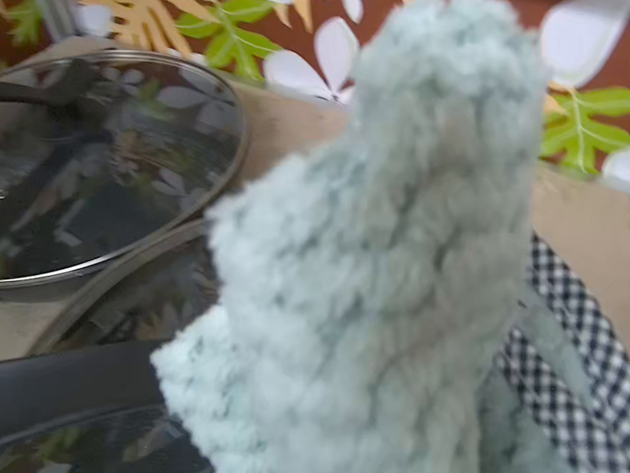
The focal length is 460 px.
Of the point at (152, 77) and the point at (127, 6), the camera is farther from the point at (127, 6).
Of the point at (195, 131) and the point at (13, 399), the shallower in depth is the point at (13, 399).
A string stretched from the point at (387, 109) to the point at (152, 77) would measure 55 centimeters.
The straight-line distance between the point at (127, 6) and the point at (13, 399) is 70 centimeters.
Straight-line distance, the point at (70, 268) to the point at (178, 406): 30 centimeters.
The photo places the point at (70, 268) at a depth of 37 centimeters.
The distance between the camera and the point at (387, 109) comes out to 5 centimeters.
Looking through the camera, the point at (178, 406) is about 10 centimeters away.
